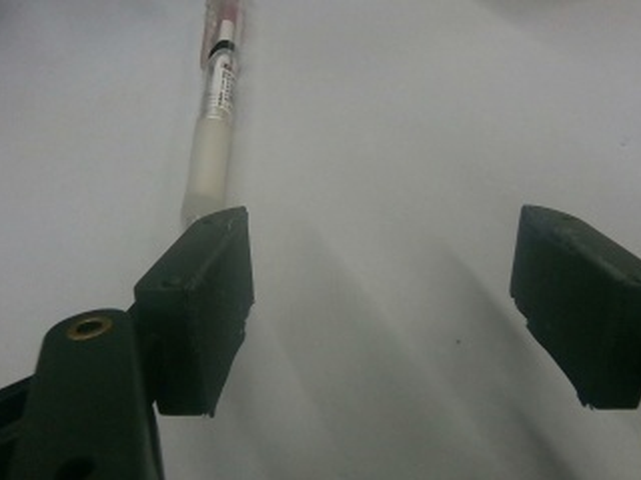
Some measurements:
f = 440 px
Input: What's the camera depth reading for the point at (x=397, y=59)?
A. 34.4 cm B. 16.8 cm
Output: B
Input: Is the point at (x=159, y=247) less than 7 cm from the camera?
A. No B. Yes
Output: A
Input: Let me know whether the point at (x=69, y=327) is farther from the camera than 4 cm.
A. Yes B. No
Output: A
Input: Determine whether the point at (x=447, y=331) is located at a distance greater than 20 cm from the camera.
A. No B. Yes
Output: A
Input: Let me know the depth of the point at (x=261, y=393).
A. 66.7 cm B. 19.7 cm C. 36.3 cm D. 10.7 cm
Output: D
